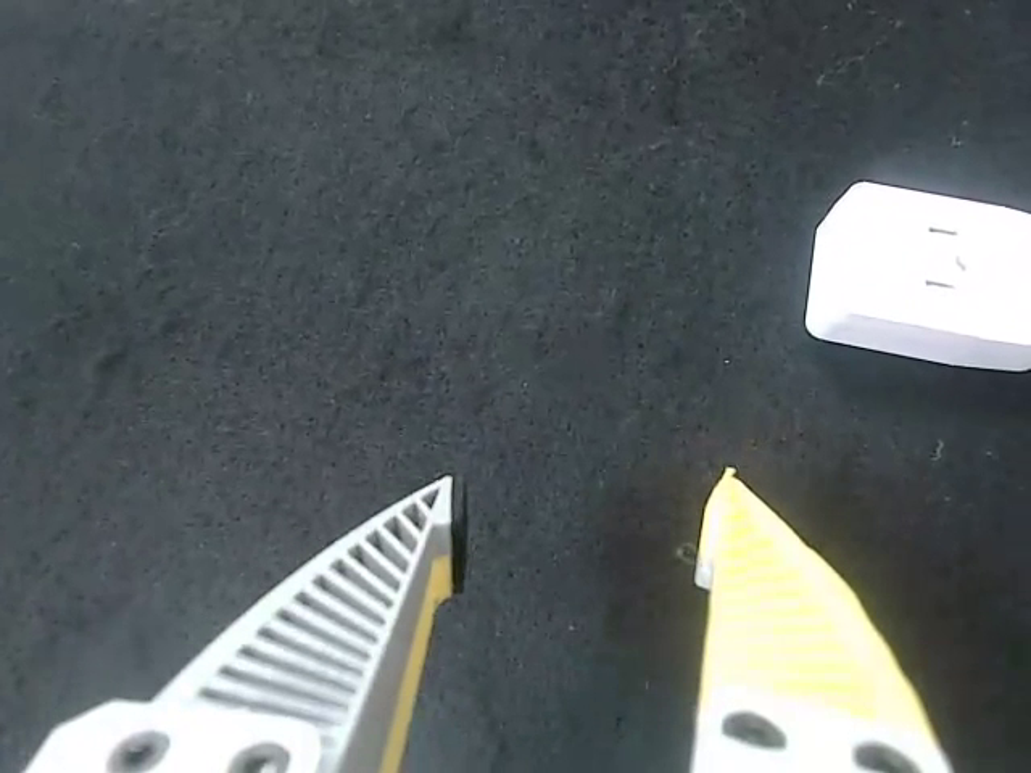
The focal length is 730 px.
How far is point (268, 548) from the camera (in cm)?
17.4
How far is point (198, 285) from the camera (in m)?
0.195
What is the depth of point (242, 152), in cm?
20.3
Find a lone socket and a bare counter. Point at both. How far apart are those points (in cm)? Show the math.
Lone socket: at (919, 274), depth ≈ 14.5 cm
Bare counter: at (324, 242), depth ≈ 19.2 cm
Difference in the image plane ≈ 12.9 cm
Depth difference = 19.2 - 14.5 = 4.7 cm
Straight-line distance = sqrt(difference in the image plane^2 + depth difference^2) = sqrt(12.9^2 + 4.7^2) = 13.7 cm
